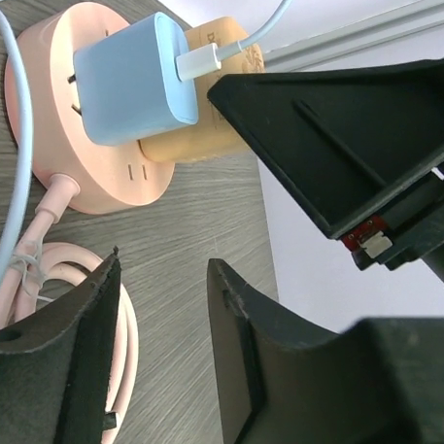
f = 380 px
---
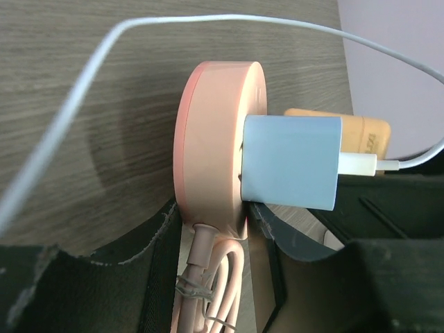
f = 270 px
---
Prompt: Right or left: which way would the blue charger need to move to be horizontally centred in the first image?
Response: Right.

